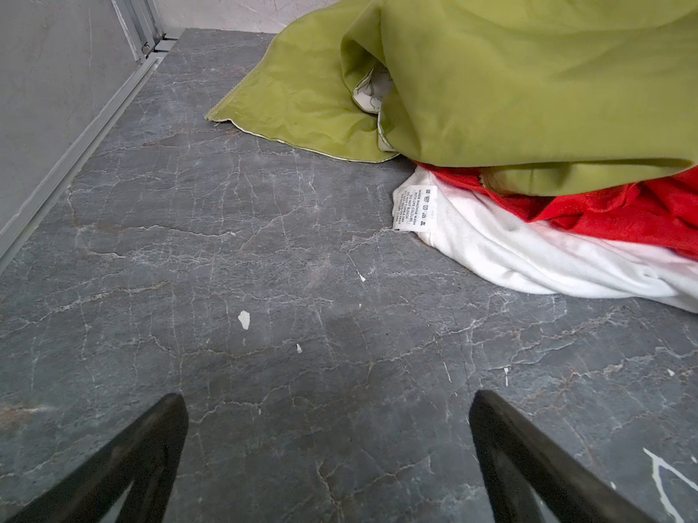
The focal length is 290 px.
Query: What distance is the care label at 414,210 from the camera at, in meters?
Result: 0.189 m
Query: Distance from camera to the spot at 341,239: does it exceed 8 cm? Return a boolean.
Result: True
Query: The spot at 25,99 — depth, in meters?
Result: 0.230 m
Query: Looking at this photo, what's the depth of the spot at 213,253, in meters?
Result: 0.178 m
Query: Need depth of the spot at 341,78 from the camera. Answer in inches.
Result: 10.4 in
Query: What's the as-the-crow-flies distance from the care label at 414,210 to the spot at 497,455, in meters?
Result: 0.131 m
